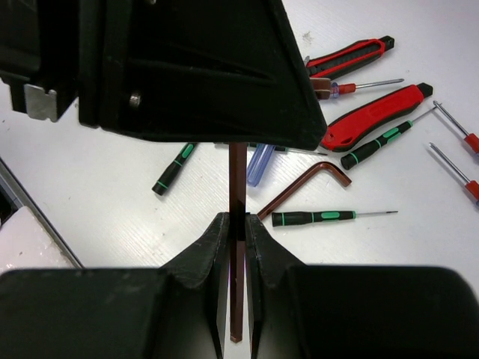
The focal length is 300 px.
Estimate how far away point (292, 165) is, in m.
0.37
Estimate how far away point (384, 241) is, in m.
0.34
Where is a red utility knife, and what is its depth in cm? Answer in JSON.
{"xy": [346, 131], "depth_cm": 35.2}
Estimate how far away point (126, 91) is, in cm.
8.5
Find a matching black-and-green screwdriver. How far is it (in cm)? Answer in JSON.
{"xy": [288, 218], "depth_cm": 34.6}
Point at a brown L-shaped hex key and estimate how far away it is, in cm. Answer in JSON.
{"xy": [319, 166], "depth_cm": 36.1}
